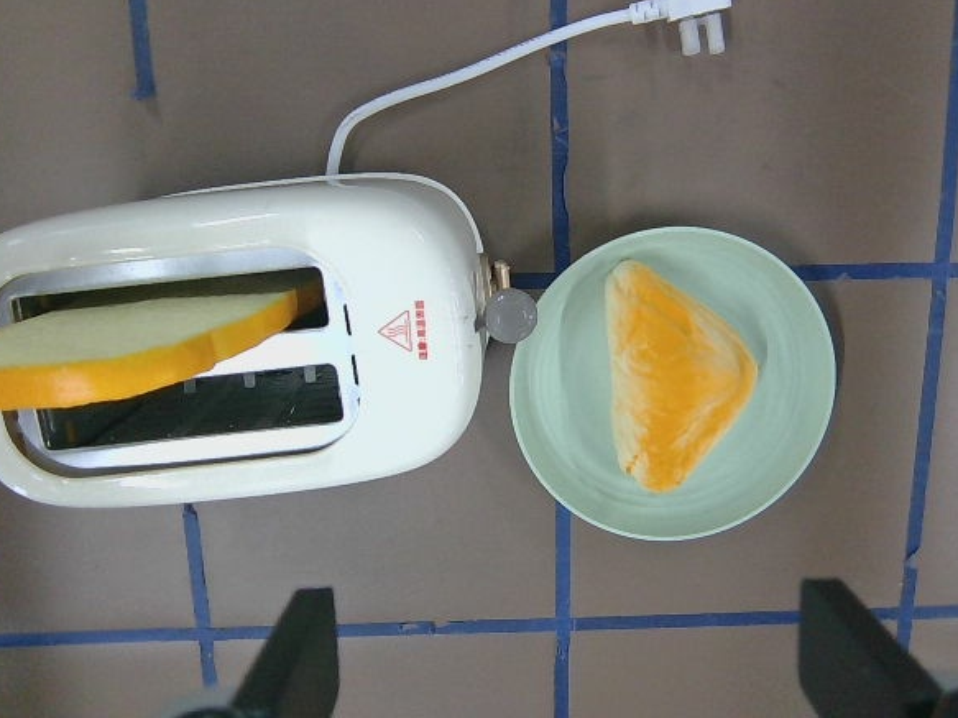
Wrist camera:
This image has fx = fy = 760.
Does the toaster @ 355,396 appear on the left or right relative to the tool tip?
Options: right | left

left

The toaster @ 355,396: still ahead of the fingertips after they advance 9 cm in the direction they face?
Options: Yes | No

Yes

